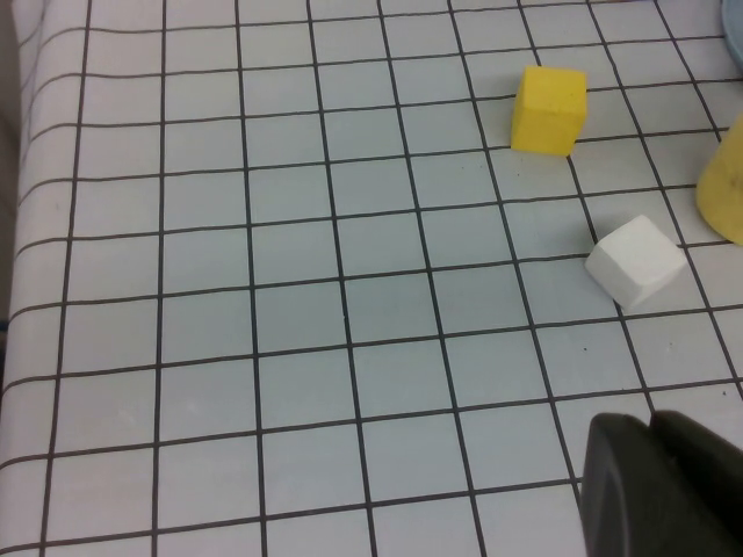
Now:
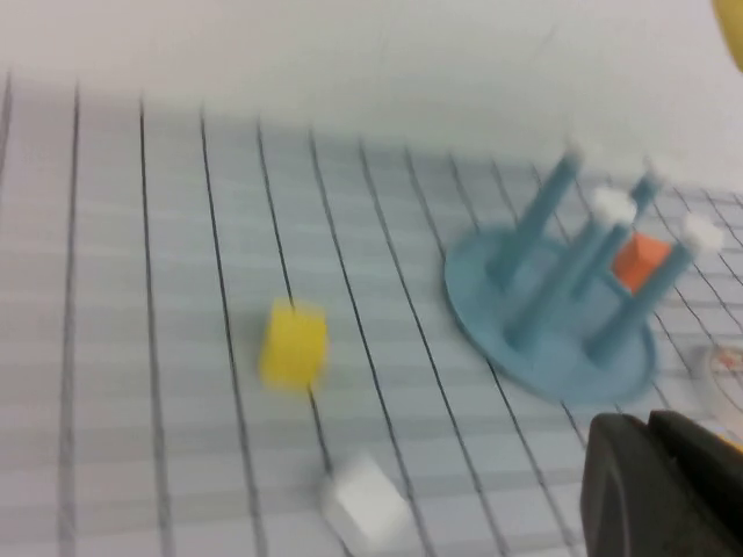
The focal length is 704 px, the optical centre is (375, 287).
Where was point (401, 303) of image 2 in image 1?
[665, 53]
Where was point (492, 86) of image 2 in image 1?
out of view
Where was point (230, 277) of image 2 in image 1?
[469, 50]
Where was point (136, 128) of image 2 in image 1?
out of view
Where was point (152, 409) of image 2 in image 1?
[410, 189]
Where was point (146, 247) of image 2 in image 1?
[382, 30]
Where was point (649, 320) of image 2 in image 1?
out of view
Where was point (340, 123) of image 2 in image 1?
out of view
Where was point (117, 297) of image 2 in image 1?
[362, 84]
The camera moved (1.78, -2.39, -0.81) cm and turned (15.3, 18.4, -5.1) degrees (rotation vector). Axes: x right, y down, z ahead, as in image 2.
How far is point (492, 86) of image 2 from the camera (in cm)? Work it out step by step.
Same point in image 1: out of view, so can't triangulate
Depth by eye ≈ 72.8 cm
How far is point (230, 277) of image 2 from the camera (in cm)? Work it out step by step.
Same point in image 1: (469, 50)
Lens distortion: small
Without the rotation = (469, 50) rotated by (-15.3, -18.4, 5.1) degrees = (252, 246)
Shift in y = 246 − 277 = -31 px
Pixels from centre = 246 − 287 = -41 px
Depth = (focal length × move down − pixels from centre × move ahead) / shift = (704 × (-2.39) − (-41) × (-0.81)) / (-31) = (-1682.56 − 33.21) / (-31) = -1715.77 / (-31) = 55.3 cm
